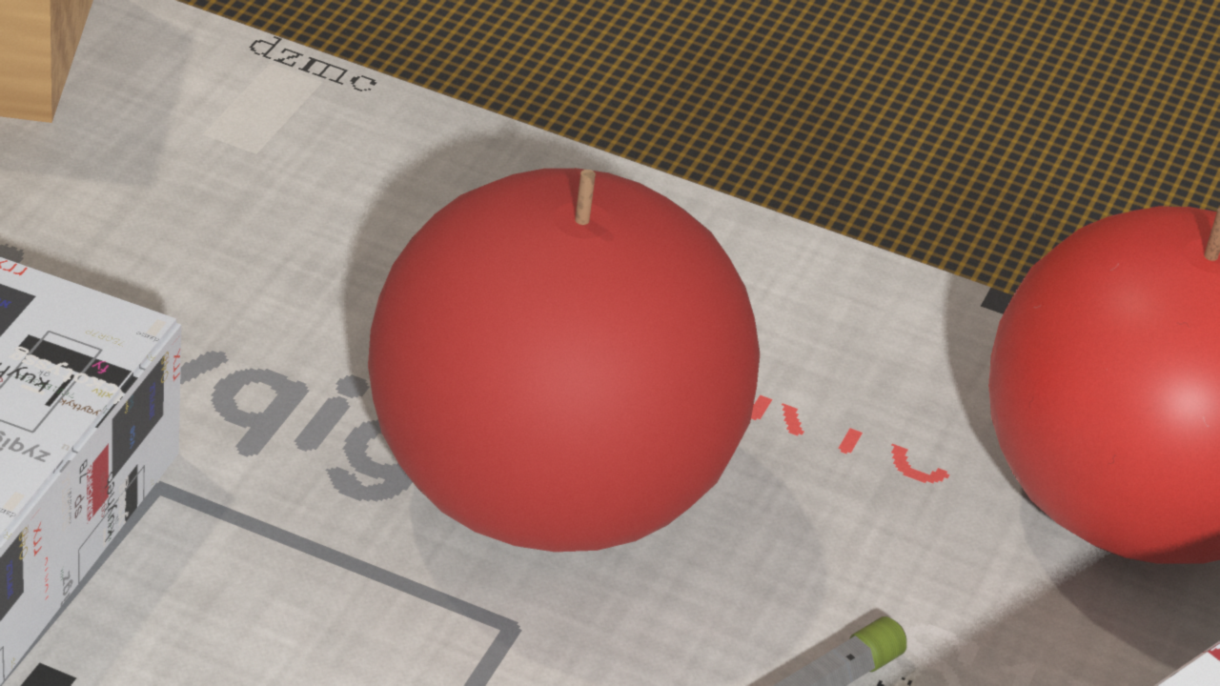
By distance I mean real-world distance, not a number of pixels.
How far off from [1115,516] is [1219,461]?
0.022 m

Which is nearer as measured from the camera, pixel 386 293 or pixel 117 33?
pixel 386 293

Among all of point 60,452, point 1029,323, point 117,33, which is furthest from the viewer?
point 117,33

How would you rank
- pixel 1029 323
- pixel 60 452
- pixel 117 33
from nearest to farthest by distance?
pixel 60 452 < pixel 1029 323 < pixel 117 33

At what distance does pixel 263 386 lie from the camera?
0.586 meters

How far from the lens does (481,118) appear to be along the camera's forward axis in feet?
2.156

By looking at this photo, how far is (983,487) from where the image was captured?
586 millimetres

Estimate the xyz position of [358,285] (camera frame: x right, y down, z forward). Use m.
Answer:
(-0.050, -0.012, 0.611)

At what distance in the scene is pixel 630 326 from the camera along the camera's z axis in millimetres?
520

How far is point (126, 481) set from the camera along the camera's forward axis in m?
0.548

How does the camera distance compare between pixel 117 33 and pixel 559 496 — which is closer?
pixel 559 496

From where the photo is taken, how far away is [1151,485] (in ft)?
1.768

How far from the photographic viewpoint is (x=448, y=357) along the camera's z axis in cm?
52.2

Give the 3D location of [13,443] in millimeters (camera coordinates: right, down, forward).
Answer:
(-101, 17, 520)

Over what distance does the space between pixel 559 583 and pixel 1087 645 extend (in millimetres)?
97

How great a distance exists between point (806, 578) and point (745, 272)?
3.44 inches

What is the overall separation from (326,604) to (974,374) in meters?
0.145

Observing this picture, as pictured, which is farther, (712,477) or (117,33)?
(117,33)

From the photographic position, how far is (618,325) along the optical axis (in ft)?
1.703

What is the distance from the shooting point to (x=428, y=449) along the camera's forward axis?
0.530m

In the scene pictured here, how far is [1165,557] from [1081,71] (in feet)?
4.466

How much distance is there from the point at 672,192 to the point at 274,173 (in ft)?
0.274

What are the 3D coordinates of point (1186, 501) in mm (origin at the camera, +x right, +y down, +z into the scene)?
(102, 28, 540)
